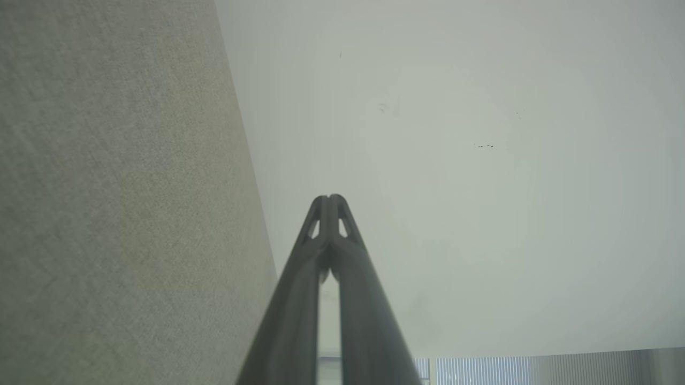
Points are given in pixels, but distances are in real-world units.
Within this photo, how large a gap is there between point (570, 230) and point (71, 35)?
82.7 centimetres

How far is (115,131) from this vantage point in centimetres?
15.3

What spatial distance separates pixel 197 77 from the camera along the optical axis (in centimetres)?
23.7

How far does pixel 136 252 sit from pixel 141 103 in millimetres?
100

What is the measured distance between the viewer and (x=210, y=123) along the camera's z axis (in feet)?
0.849

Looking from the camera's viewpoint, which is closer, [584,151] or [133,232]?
[133,232]

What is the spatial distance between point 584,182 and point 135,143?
72.4 centimetres

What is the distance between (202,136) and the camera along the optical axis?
0.803 feet

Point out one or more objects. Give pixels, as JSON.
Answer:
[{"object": "wall", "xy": [482, 160]}]

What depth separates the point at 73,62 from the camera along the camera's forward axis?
0.418 ft

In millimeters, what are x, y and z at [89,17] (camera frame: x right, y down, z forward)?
(-139, -91, 134)

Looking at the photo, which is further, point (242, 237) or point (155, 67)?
point (242, 237)

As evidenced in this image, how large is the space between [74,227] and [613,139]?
75.2 centimetres

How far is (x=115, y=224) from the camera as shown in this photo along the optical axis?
154 mm

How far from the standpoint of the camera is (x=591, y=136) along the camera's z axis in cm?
48.0

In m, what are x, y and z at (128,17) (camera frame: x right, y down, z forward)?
(-0.138, -0.106, 0.161)

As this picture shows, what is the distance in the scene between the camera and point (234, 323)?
0.307 m

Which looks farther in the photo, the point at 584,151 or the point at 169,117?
the point at 584,151
